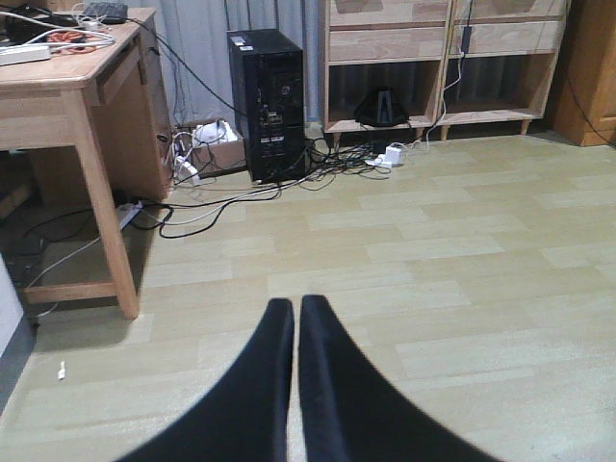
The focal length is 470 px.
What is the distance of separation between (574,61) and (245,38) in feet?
5.45

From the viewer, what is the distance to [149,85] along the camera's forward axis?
6.190 ft

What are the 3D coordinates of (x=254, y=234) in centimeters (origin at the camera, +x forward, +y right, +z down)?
(180.4, -16.0, 8.6)

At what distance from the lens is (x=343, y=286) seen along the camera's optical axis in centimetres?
152.5

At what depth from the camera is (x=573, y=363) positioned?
1235mm

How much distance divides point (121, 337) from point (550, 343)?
118.6 cm

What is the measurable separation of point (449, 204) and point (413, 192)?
16.7 centimetres

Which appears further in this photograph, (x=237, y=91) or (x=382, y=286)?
(x=237, y=91)

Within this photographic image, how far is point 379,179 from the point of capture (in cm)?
217.9

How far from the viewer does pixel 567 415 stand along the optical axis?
1.11 m

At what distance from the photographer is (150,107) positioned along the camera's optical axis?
189.2 cm

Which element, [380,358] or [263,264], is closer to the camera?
[380,358]

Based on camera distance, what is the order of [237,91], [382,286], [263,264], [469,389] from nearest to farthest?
[469,389] < [382,286] < [263,264] < [237,91]

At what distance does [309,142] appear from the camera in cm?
253.9

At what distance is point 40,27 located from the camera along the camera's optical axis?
4.342 feet

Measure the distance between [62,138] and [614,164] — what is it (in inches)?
92.26

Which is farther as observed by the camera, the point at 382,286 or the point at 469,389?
the point at 382,286

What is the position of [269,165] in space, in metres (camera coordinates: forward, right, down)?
(2.126, -0.124, -0.209)

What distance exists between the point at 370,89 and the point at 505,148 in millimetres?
795

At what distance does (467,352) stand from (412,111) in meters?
1.64

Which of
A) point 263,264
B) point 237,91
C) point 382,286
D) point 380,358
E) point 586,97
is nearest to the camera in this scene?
point 380,358

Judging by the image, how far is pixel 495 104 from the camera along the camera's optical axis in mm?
2697

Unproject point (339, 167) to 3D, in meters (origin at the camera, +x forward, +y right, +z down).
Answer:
(2.291, 0.206, -0.211)
